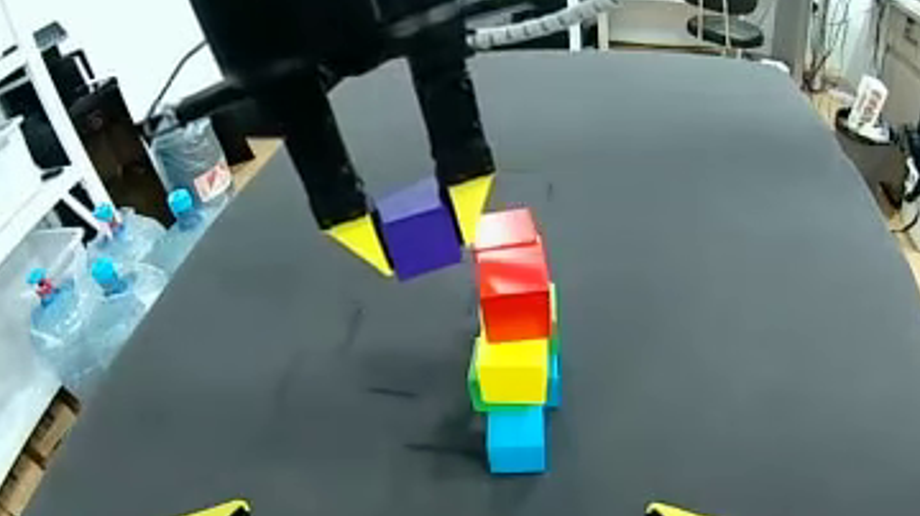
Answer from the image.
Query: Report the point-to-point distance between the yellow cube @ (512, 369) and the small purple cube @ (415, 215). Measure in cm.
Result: I get 8.1 cm.
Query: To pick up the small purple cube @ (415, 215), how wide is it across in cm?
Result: Somewhere near 3.0 cm.
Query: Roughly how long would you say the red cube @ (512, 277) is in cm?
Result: Roughly 4.1 cm.
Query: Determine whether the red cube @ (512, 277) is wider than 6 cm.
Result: No.
